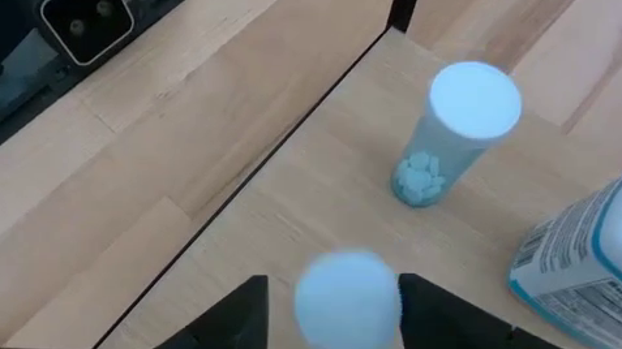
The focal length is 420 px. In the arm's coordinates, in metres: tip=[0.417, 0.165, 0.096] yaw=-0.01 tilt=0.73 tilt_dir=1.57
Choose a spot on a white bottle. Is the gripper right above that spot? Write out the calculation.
White bottle: pixel (609, 263)
Going straight down, the gripper lands at: (332, 290)
Offset right in the picture ≈ 0.075 m
Offset up in the picture ≈ 0.007 m
Picture right, in the arm's axes = (cos(yaw), sin(yaw)) = (cos(-0.01), sin(-0.01)) = (1.000, -0.010)
Picture up, in the arm's axes = (-sin(yaw), cos(yaw)) = (0.010, 1.000)
Move = offset right × picture right + offset up × picture up = 0.075 × (1.000, -0.010) + 0.007 × (0.010, 1.000) = (0.075, 0.006) m
Goal = tip + move = (0.417, 0.165) + (0.075, 0.006) = (0.492, 0.171) m
Length of the move = √(0.075² + 0.006²) = 0.075 m
Lined up (within 0.02 m)? 0.075 ≥ 0.02, so no
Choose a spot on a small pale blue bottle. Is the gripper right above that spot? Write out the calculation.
Small pale blue bottle: pixel (470, 117)
Going straight down, the gripper lands at: (332, 290)
Offset right in the picture ≈ 0.040 m
Offset up in the picture ≈ 0.046 m
Picture right, in the arm's axes = (cos(yaw), sin(yaw)) = (cos(-0.01), sin(-0.01)) = (1.000, -0.010)
Picture up, in the arm's axes = (-sin(yaw), cos(yaw)) = (0.010, 1.000)
Move = offset right × picture right + offset up × picture up = 0.040 × (1.000, -0.010) + 0.046 × (0.010, 1.000) = (0.040, 0.046) m
Goal = tip + move = (0.417, 0.165) + (0.040, 0.046) = (0.457, 0.211) m
Length of the move = √(0.040² + 0.046²) = 0.061 m
Lined up (within 0.02 m)? 0.061 ≥ 0.02, so no
